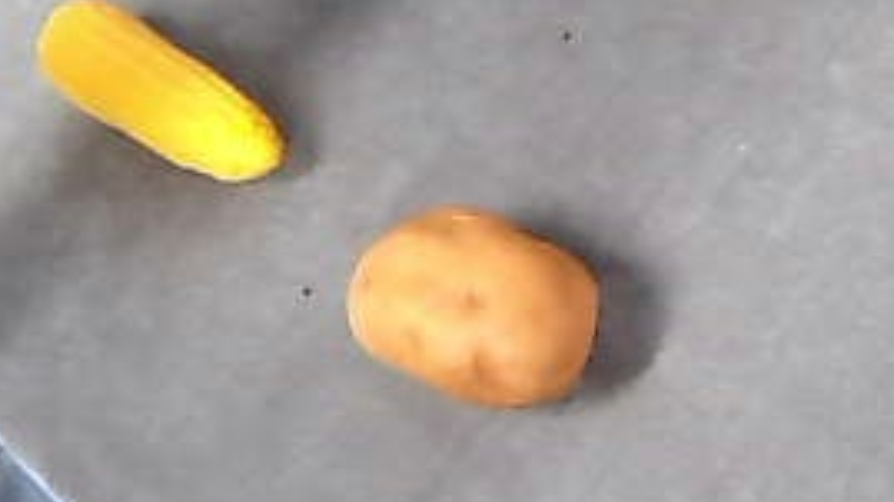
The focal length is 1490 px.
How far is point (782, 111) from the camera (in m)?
0.53
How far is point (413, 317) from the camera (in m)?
0.49
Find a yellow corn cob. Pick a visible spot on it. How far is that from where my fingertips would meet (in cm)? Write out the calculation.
Where the fingertips would meet: pixel (557, 487), depth ≈ 13.4 cm
Yellow corn cob: pixel (154, 91), depth ≈ 59.2 cm
Forward = object depth − fingertip depth = 59.2 − 13.4 = 45.8 cm
Right of the fingertips ≈ -16.0 cm
Down from the fingertips ≈ -6.8 cm
Distance = √(forward² + right² + down²) = √(45.8² + (-16.0)² + (-6.8)²) = 49.0 cm
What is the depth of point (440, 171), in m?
0.57
